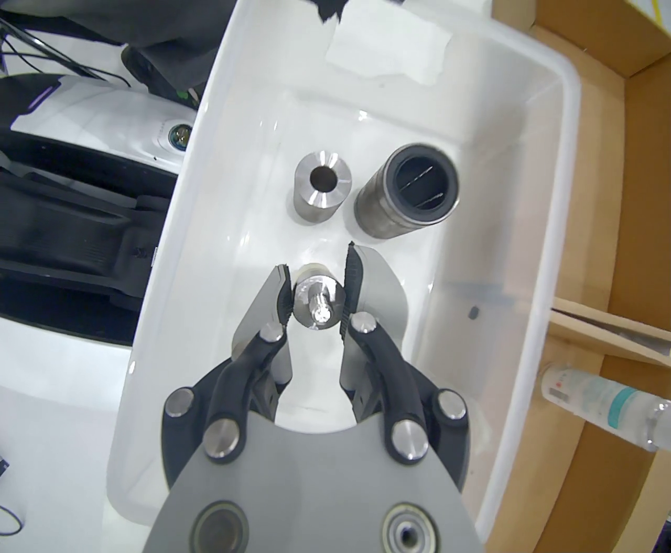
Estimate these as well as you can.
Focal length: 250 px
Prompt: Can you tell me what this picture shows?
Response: A two-fingered gripper is reaching around a small shiny metal part in a white plastic bin that also holds two other cylindrical metal parts, with cardboard and a bottle to the right.

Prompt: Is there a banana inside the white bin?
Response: No, there is no banana in the bin.

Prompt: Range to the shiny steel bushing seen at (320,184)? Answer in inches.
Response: 6.8 inches

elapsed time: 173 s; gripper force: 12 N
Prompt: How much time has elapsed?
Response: The elapsed time is 173 s.

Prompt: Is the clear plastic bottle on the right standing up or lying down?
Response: The bottle is lying on its side.

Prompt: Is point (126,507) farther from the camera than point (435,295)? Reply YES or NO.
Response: NO

